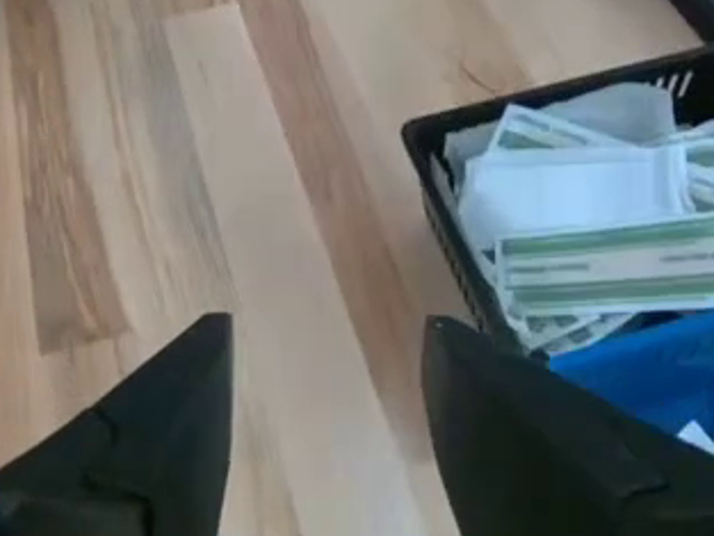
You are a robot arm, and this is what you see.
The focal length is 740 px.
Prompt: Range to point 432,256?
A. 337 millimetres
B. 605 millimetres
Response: A

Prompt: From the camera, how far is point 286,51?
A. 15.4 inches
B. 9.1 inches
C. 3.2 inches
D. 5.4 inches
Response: A

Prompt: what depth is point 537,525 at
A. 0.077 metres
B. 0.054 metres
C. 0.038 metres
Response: A

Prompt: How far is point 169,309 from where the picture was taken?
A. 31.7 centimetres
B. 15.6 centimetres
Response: A

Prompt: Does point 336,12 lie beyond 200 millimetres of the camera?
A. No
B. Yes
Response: B

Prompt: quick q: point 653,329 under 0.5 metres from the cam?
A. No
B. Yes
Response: B

